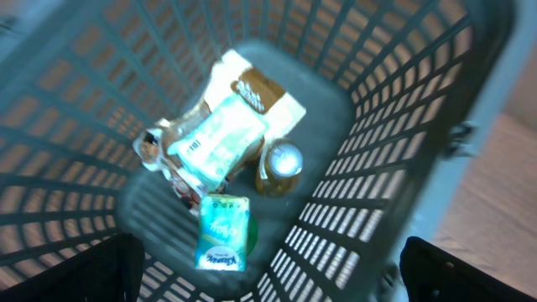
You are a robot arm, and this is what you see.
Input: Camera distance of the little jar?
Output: 248 mm
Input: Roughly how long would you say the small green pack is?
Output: 76 mm
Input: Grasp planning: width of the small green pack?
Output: 53 mm
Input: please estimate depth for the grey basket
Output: 274 mm
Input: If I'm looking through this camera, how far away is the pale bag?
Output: 358 mm
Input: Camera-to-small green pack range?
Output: 276 mm
